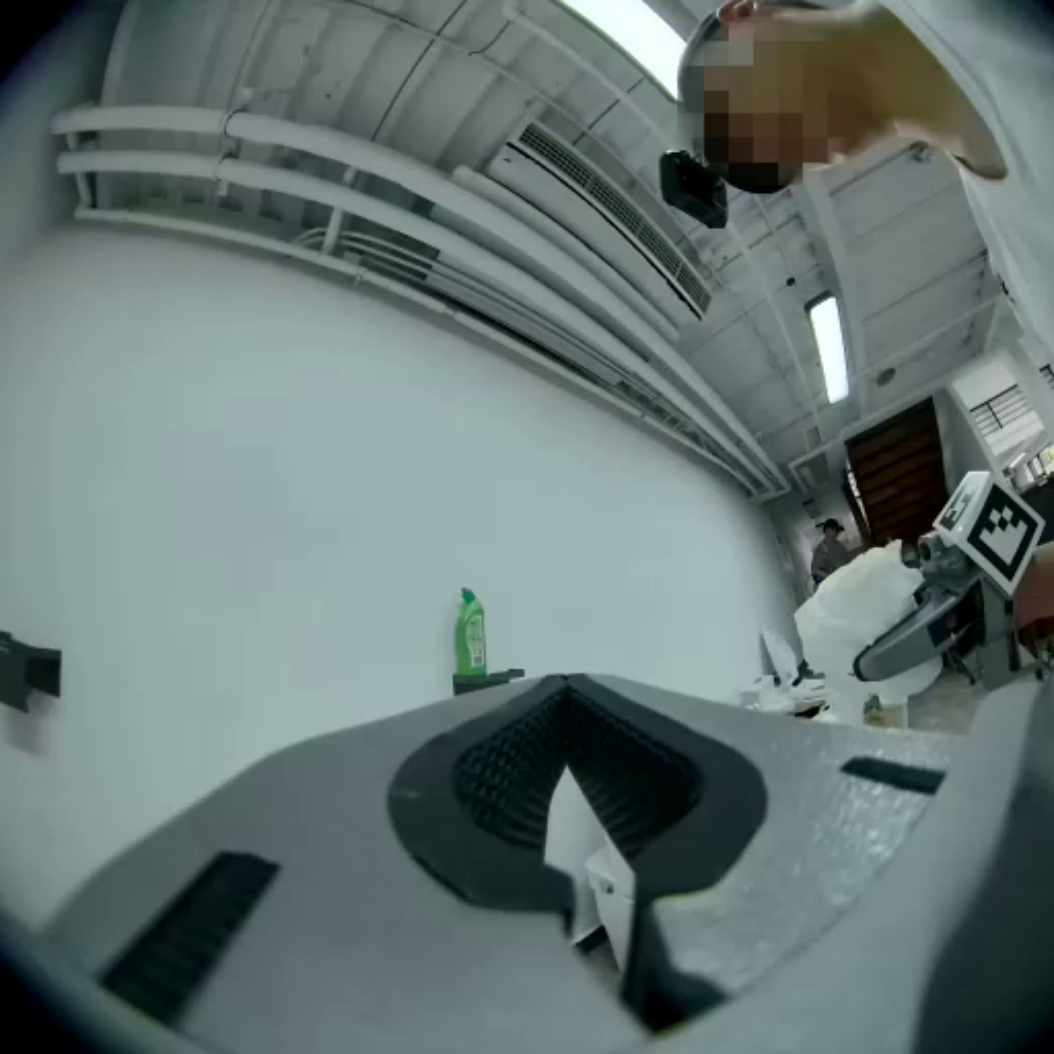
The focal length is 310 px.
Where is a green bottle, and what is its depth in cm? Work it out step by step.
Position in the image: (470, 643)
Endpoints: (470, 591), (470, 674)
Span in the image = 674 − 591 = 83 px
Real span ≈ 22.3 cm
Distance from the camera = focal length × real span / span in the image = 310 × 22.3 / 83 = 83.3 cm
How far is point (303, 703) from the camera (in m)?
0.506
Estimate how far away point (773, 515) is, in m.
4.328
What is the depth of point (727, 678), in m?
1.695
